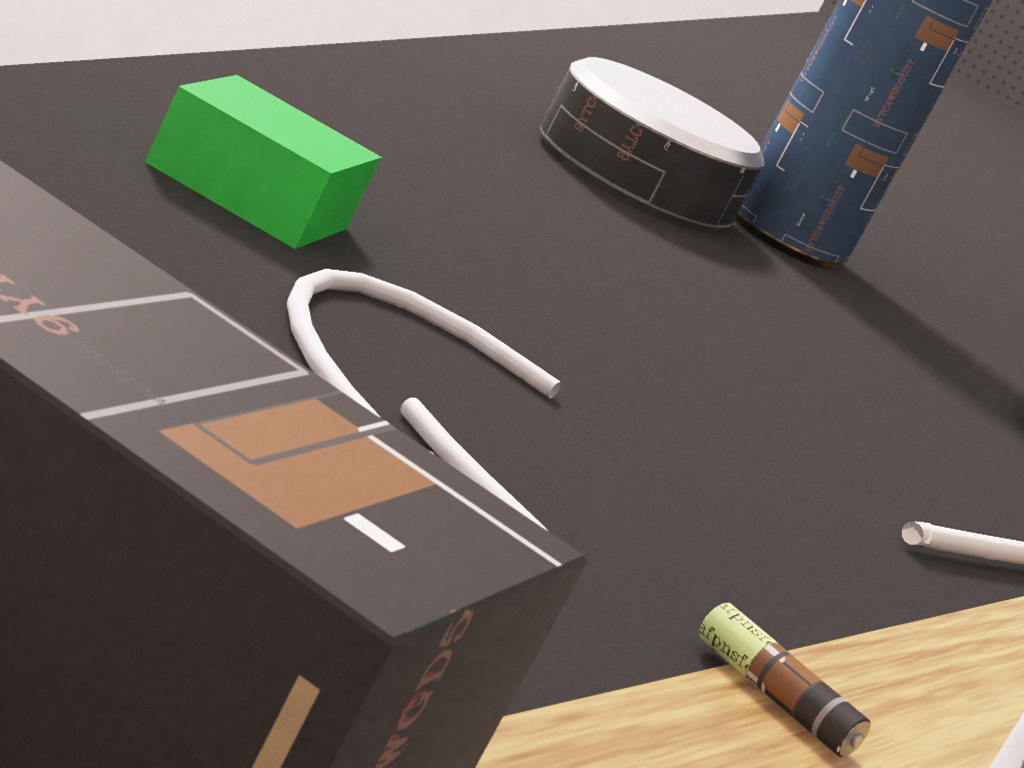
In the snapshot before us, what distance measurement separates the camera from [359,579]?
1.033 feet

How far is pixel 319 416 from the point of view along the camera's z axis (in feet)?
1.183

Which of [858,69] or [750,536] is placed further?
[858,69]

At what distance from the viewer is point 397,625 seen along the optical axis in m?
0.308

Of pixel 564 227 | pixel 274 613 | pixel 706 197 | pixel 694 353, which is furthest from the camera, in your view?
pixel 706 197

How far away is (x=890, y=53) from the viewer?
3.035 feet

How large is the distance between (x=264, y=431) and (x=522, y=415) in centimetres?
29.0

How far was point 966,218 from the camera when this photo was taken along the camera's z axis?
1.231 metres

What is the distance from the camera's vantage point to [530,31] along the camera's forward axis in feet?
3.718

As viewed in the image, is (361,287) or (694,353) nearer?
(361,287)

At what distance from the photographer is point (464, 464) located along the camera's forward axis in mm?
568

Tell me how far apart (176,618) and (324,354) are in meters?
0.273

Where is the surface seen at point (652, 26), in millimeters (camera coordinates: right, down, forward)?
(77, -197, 1316)

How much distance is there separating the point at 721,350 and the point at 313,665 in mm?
485

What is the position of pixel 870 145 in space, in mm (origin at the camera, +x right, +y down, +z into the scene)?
(141, -94, 938)

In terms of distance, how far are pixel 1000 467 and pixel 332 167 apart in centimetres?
27.6

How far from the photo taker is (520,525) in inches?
14.12
